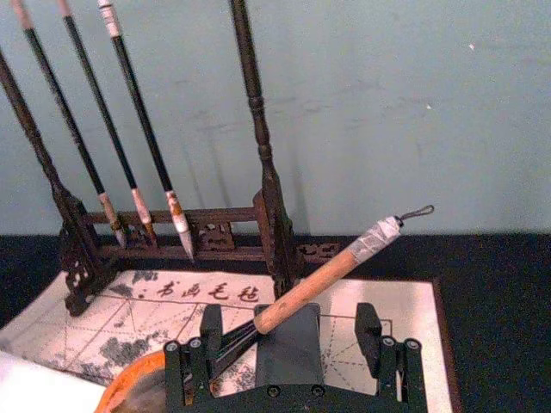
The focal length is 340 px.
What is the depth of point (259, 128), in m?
0.280
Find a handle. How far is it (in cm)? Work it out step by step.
Location: (383, 232)
Edges: (258, 330), (398, 221)
Apparent size = sqrt((398 - 258)**2 + (330 - 221)**2) = 177 px
True size ~ 11.4 cm
Distance from the camera = focal length * true size / apparent size = 340 * 11.4 / 177 = 21.9 cm
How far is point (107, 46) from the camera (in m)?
0.418
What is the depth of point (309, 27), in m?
0.346
